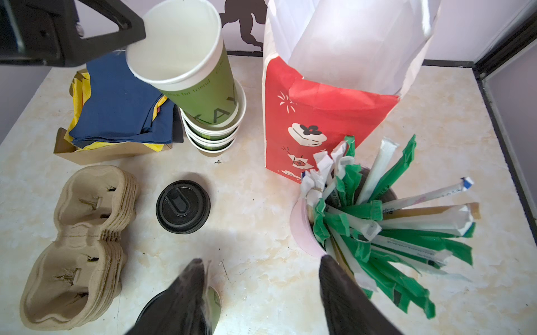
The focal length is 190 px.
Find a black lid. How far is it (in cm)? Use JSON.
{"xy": [183, 203], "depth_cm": 32.8}
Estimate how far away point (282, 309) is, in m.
0.30
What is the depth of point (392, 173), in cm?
19.3
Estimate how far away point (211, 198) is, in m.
0.37
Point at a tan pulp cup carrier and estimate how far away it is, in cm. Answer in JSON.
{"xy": [73, 285], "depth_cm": 29.4}
